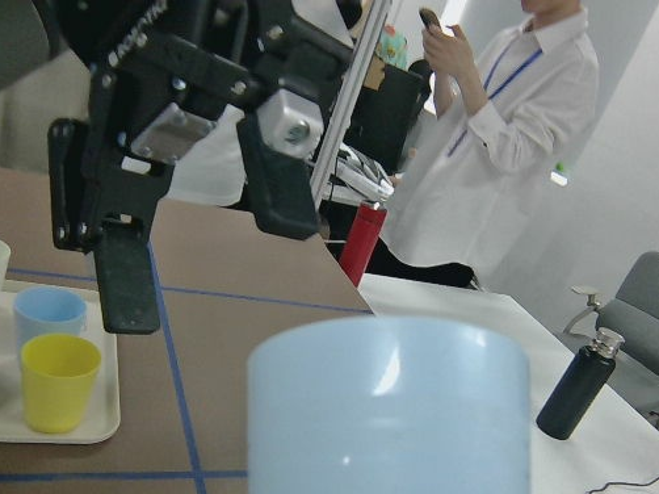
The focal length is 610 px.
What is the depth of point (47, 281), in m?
0.876
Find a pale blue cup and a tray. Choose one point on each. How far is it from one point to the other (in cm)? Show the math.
Pale blue cup: at (389, 423), depth ≈ 11.7 cm
Tray: at (0, 423), depth ≈ 62.1 cm
Difference in the image plane ≈ 36.4 cm
Depth difference = 62.1 - 11.7 = 50.4 cm
Total distance = √(difference in the image plane² + depth difference²) = √(36.4² + 50.4²) = 62.2 cm
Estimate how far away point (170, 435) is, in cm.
68.8
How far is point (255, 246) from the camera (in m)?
1.232
